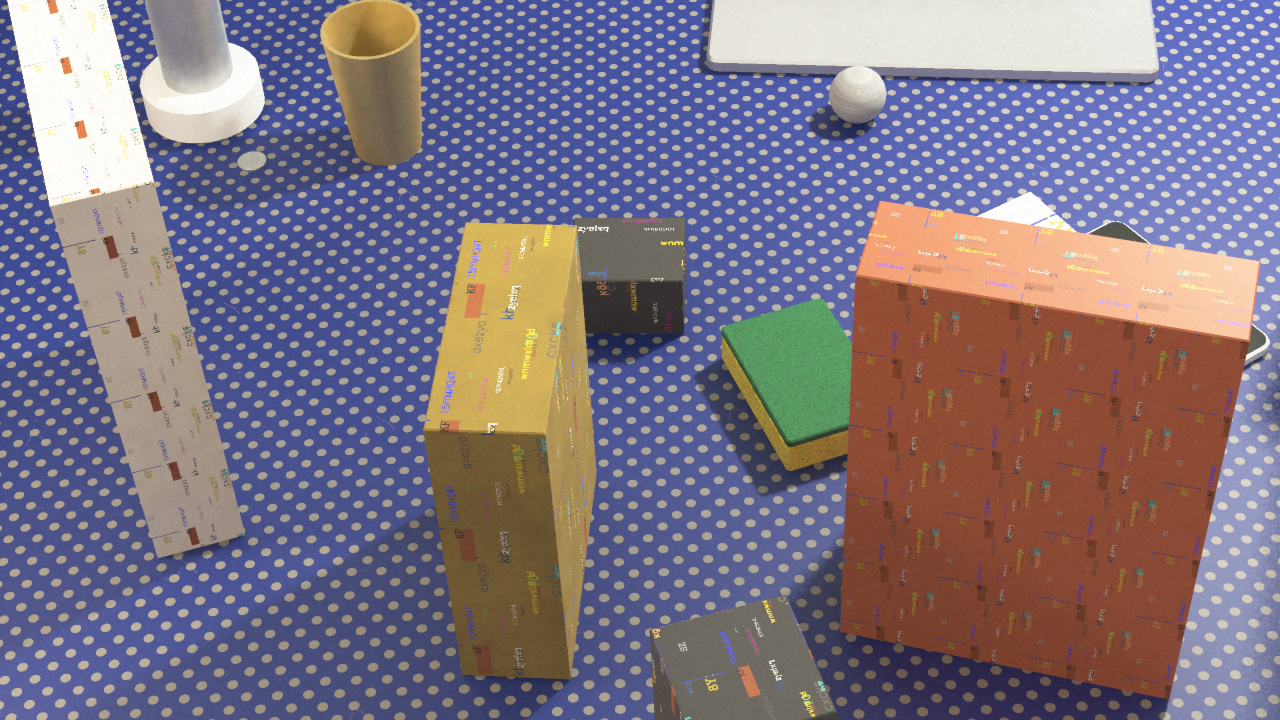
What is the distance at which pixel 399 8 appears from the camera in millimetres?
1545

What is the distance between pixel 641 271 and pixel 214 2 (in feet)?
1.27

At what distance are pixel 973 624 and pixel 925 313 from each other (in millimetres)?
238

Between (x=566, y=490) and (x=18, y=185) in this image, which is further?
(x=18, y=185)

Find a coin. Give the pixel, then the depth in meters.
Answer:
[252, 161], 1.589 meters

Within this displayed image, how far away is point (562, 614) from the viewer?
1.21 metres

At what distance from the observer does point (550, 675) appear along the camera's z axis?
125.3 centimetres

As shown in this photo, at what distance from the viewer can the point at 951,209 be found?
5.005 ft

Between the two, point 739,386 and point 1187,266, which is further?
point 739,386

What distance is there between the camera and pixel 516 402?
1.12 meters

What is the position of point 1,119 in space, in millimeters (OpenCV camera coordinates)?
(-478, -180, 1638)

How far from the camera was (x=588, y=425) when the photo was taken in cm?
130.9

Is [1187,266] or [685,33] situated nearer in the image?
[1187,266]

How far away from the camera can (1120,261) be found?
3.504 ft

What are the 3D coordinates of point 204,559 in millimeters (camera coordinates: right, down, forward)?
(-264, 121, 1329)

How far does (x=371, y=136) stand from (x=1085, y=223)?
0.51m

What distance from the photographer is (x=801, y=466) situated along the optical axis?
4.456 feet

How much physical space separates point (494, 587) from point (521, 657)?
63 mm
